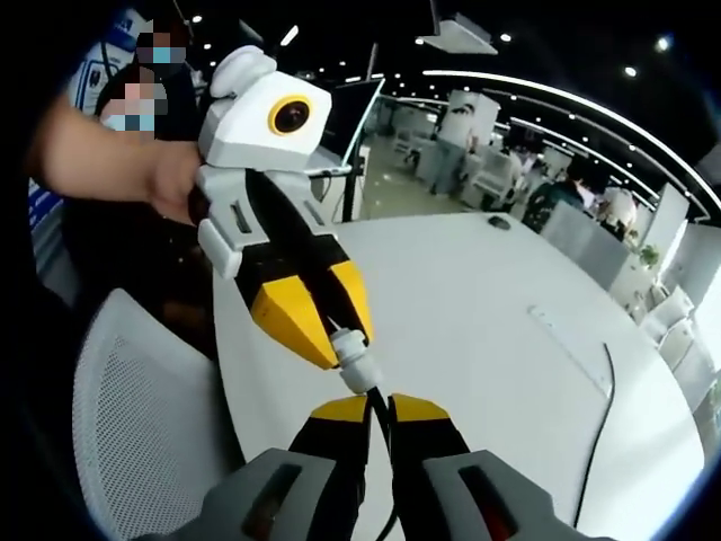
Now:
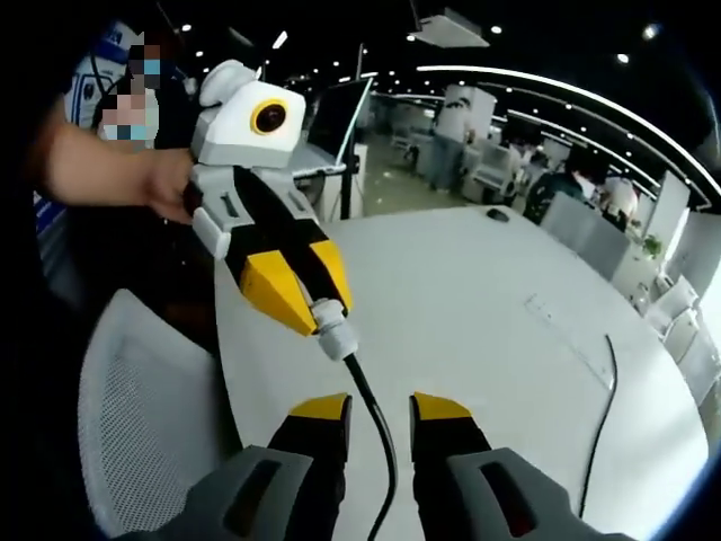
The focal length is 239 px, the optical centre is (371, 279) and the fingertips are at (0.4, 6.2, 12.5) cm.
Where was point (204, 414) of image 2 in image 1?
[203, 422]
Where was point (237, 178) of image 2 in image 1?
[249, 183]
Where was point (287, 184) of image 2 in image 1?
[304, 191]
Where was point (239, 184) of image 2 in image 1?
[251, 190]
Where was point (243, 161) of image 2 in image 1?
[257, 164]
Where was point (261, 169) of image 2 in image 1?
[276, 173]
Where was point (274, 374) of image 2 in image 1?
[276, 382]
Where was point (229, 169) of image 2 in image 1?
[240, 172]
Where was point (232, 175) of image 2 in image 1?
[244, 179]
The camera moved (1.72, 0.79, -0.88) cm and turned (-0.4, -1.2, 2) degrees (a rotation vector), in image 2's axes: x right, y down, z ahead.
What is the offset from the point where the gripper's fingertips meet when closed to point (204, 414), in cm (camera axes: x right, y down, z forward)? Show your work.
In image 1: (203, 422)
Lens distortion: too large to triangulate
Depth ≈ 21.1 cm
Right of the camera ≈ -21.2 cm
Down from the camera ≈ 17.1 cm
Offset = (right, down, depth) - fingertips = (-21.2, 17.1, 21.1) - (0.4, 6.2, 12.5) = (-21.6, 10.9, 8.6) cm
If I closed now, would that point be between the fingertips? no
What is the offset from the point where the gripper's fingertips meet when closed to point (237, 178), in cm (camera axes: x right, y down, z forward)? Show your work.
In image 1: (249, 183)
Lens distortion: too large to triangulate
Depth ≈ 14.1 cm
Right of the camera ≈ -9.7 cm
Down from the camera ≈ -7.3 cm
Offset = (right, down, depth) - fingertips = (-9.7, -7.3, 14.1) - (0.4, 6.2, 12.5) = (-10.1, -13.5, 1.6) cm
If I closed now, would that point be between the fingertips? no
